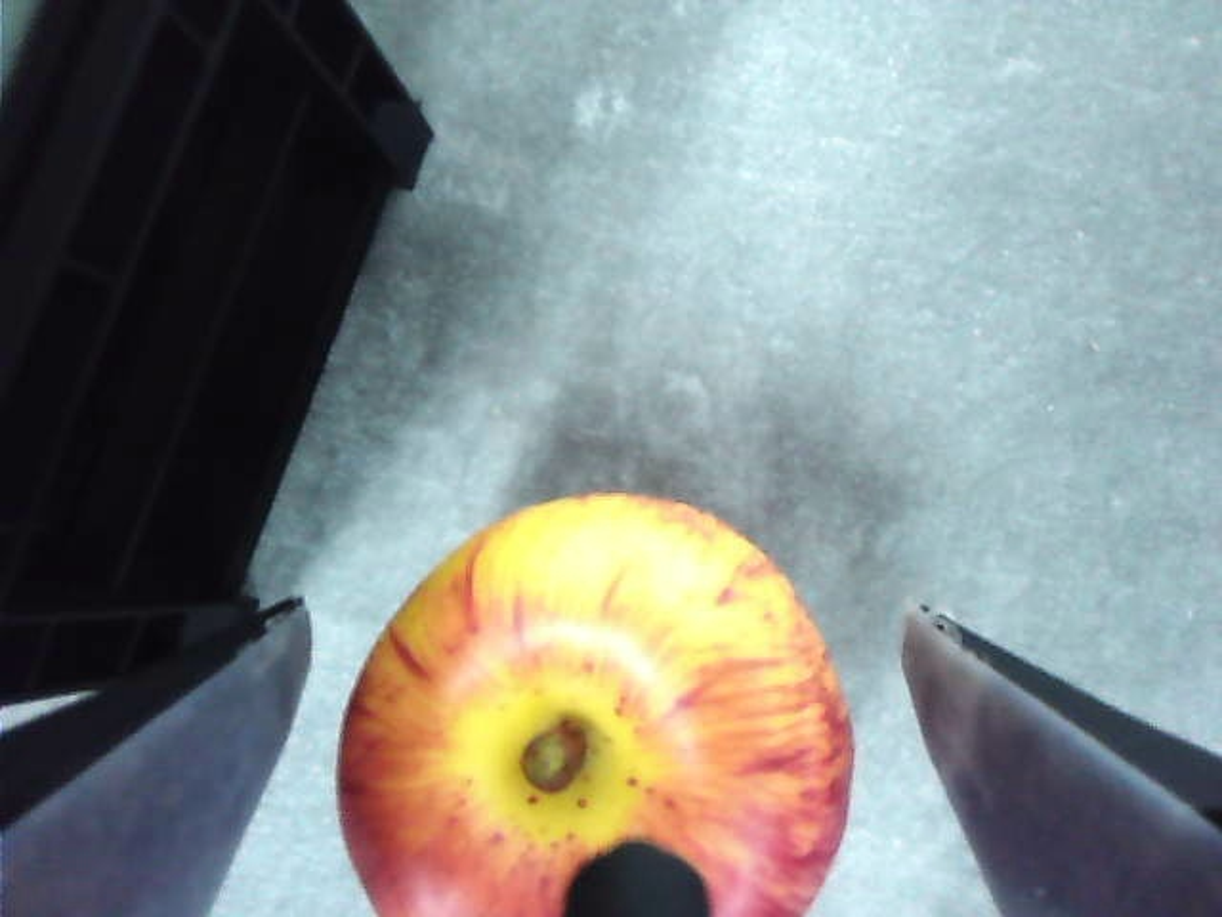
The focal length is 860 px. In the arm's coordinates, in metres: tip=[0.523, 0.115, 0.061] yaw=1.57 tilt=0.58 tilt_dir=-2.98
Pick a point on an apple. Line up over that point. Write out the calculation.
Apple: at (596, 713)
Going straight down, the gripper lands at: (625, 622)
Error right in the picture ≈ -0.001 m
Error up in the picture ≈ -0.012 m
Picture right, in the arm's axes = (cos(yaw), sin(yaw)) = (cos(1.57), sin(1.57)) = (0.001, 1.000)
Picture up, in the arm's axes = (-sin(yaw), cos(yaw)) = (-1.000, 0.001)
Move = error right · picture right + error up · picture up = -0.001 · (0.001, 1.000) + (-0.012) · (-1.000, 0.001) = (0.012, -0.001) m
Target = tip + move = (0.523, 0.115) + (0.012, -0.001) = (0.535, 0.114) m
Length of the move = √(0.012² + (-0.001)²) = 0.012 m
Lined up before the move (within 0.02 m)? 0.012 < 0.02, so yes
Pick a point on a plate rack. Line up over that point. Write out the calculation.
Plate rack: at (163, 325)
Going straight down, the gripper lands at: (625, 622)
Error right in the picture ≈ -0.070 m
Error up in the picture ≈ 0.043 m
Picture right, in the arm's axes = (cos(yaw), sin(yaw)) = (cos(1.57), sin(1.57)) = (0.001, 1.000)
Picture up, in the arm's axes = (-sin(yaw), cos(yaw)) = (-1.000, 0.001)
Move = error right · picture right + error up · picture up = -0.070 · (0.001, 1.000) + 0.043 · (-1.000, 0.001) = (-0.043, -0.070) m
Target = tip + move = (0.523, 0.115) + (-0.043, -0.070) = (0.480, 0.045) m
Length of the move = √((-0.043)² + (-0.070)²) = 0.082 m
Lined up before the move (within 0.02 m)? 0.082 ≥ 0.02, so no
